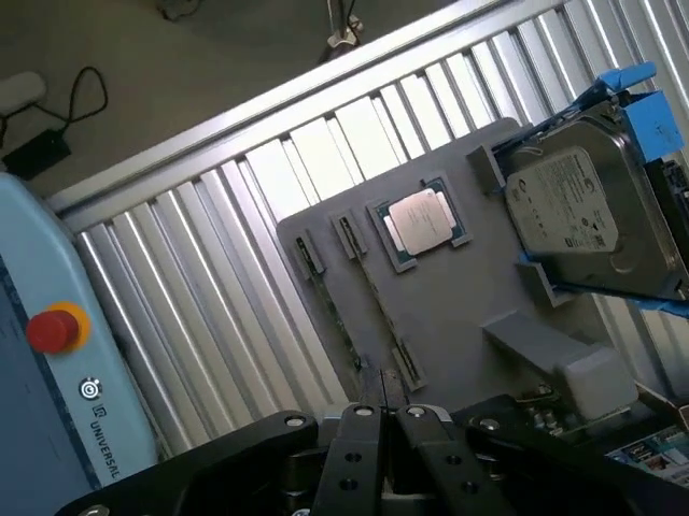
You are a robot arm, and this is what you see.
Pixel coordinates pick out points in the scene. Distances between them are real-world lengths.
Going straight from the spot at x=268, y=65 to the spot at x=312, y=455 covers 1.232 metres.
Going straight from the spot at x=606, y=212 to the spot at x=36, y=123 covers 1.460 metres.
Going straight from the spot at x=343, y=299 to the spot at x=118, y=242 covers 0.194 metres.
